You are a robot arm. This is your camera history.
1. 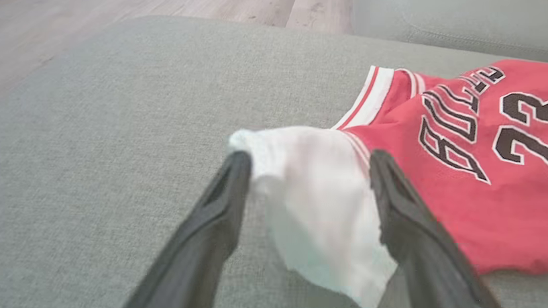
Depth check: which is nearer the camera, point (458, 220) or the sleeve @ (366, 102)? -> Point (458, 220).
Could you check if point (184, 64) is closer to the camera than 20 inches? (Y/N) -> Y.
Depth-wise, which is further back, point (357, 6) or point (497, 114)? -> Point (357, 6).
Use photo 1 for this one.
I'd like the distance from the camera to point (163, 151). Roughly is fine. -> ~10 inches.
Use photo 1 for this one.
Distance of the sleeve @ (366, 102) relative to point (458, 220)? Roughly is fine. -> ~5 inches.
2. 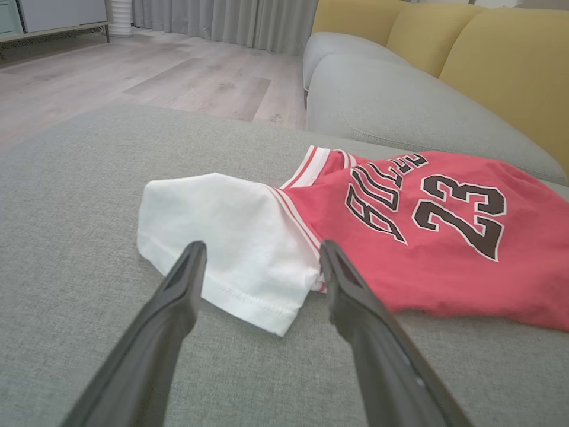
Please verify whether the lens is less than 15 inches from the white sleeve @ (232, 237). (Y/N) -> Y.
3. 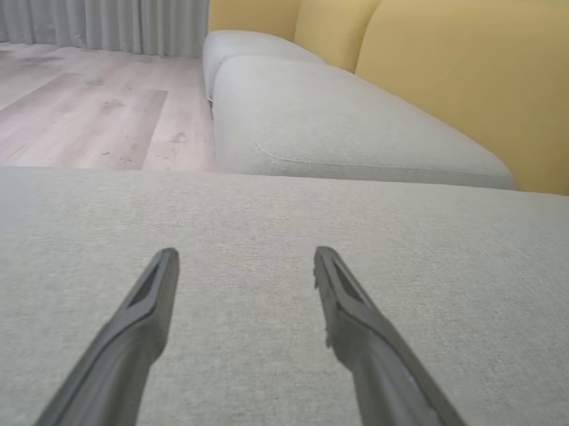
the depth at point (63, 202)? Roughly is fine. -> ~12 inches.
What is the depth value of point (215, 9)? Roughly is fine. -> ~99 inches.
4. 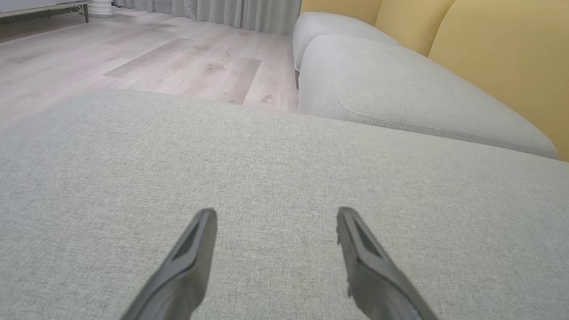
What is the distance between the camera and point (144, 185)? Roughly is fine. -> ~10 inches.
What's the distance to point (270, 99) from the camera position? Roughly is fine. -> ~65 inches.
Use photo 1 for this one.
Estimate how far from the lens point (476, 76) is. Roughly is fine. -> ~11 inches.
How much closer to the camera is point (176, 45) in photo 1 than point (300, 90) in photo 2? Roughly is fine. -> 70 inches.
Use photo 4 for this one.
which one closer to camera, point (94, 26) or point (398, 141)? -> Point (398, 141).
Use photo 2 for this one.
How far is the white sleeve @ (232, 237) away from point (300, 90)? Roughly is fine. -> ~86 inches.
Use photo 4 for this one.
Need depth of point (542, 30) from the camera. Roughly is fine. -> ~36 inches.
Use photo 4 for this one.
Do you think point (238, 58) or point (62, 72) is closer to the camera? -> Point (62, 72).
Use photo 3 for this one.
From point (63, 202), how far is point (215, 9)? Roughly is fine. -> ~105 inches.
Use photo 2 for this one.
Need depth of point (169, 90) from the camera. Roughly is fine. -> ~65 inches.
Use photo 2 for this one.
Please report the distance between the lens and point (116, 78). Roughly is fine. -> ~66 inches.
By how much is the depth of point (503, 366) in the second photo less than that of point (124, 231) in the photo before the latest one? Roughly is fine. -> 3 inches.
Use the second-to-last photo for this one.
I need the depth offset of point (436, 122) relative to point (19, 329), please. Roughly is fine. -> ~28 inches.
